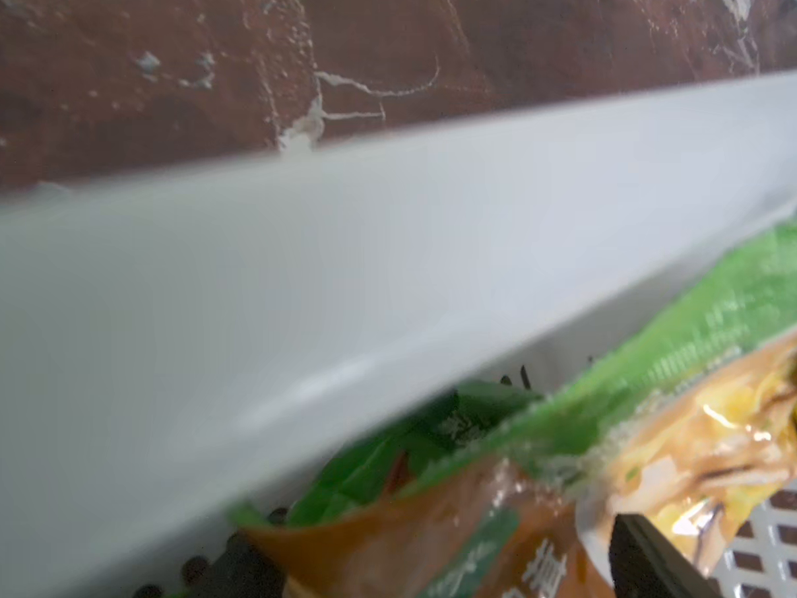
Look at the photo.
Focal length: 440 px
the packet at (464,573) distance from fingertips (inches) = 0.5
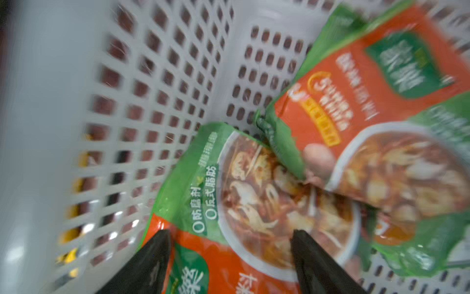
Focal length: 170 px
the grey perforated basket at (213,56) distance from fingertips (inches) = 4.7
